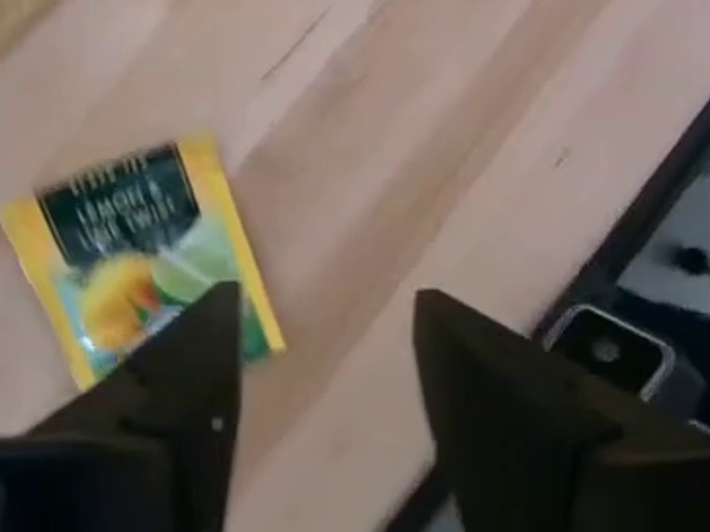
Q: How far does the TCP still need to travel forward to reach the level of the yellow-green tea sachet at (137, 255)? Use a full sentence.
A: The approach-axis offset between the TCP and the yellow-green tea sachet at (137, 255) is 82 mm.
Q: Align with the yellow-green tea sachet at (137, 255): left or right? Use a full sentence.
A: Relative to the end effector, the yellow-green tea sachet at (137, 255) falls on the left.
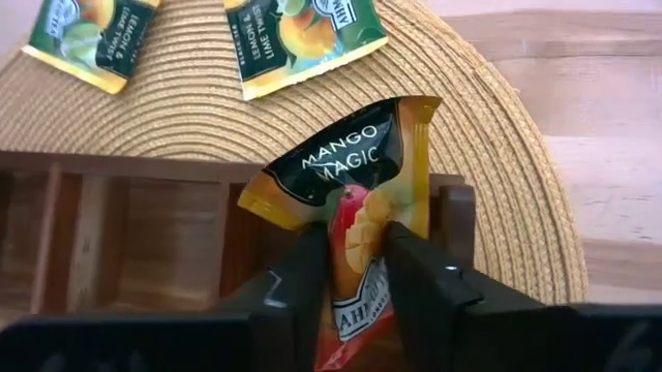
Q: How far does the TCP still need to travel forward to reach the level of the wooden tray at (136, 223)? Use a full sentence.
A: The approach-axis offset between the TCP and the wooden tray at (136, 223) is 58 mm.
Q: Align with the wooden tray at (136, 223): left or right? Use a full sentence.
A: Relative to the end effector, the wooden tray at (136, 223) falls on the left.
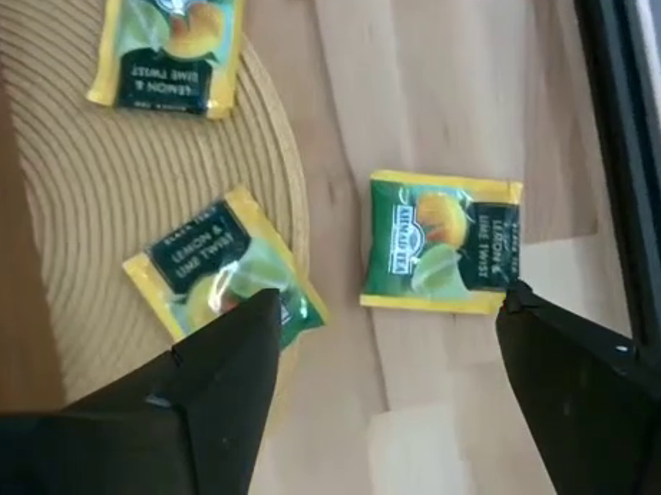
Q: How far does the TCP still need to travel forward to reach the level of the yellow-green sachet at (440, 244)? Use a full sentence.
A: The approach-axis offset between the TCP and the yellow-green sachet at (440, 244) is 112 mm.
Q: Align with the yellow-green sachet at (440, 244): left or right? Use a full sentence.
A: Relative to the end effector, the yellow-green sachet at (440, 244) falls on the right.
